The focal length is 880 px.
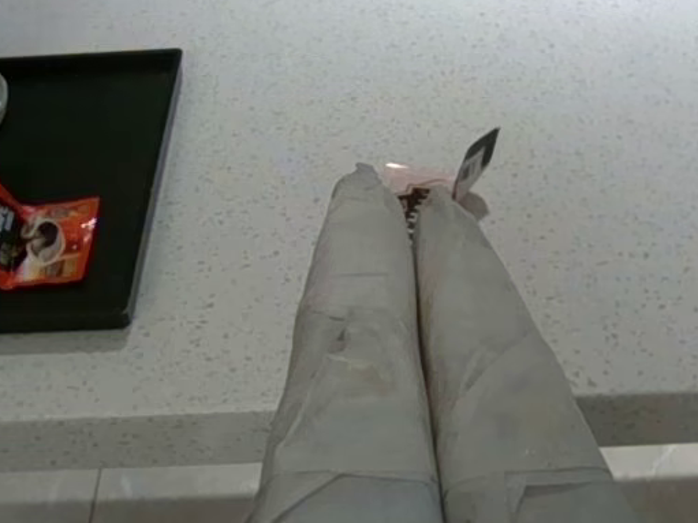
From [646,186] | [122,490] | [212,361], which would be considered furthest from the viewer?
[122,490]

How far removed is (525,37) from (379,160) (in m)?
0.17

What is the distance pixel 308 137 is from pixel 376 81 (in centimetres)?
7.4

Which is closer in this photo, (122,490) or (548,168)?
(548,168)

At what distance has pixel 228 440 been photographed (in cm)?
37.7

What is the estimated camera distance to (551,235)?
1.474 ft

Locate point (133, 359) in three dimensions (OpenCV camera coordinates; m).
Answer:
(-0.098, 0.045, 0.395)

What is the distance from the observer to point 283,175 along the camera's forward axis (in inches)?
19.52

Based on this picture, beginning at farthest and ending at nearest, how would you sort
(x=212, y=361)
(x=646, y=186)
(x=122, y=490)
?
(x=122, y=490)
(x=646, y=186)
(x=212, y=361)

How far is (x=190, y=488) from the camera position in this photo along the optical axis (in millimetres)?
1346

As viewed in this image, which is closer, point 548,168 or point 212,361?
point 212,361

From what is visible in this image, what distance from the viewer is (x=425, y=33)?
61.2 cm

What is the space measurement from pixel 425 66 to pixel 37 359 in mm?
313

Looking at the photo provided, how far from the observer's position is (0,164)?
0.51m

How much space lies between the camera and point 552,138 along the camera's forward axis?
0.51 m

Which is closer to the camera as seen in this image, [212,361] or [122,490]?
[212,361]

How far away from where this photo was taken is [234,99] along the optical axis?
557 millimetres

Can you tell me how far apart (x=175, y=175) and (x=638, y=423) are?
0.28 metres

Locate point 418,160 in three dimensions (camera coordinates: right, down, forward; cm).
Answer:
(3.9, -5.7, 50.2)

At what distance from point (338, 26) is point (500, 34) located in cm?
11.3

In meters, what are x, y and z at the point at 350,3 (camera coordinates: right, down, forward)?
(0.000, -0.188, 0.648)

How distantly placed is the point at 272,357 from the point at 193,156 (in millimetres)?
167

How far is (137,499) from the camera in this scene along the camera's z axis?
4.388ft
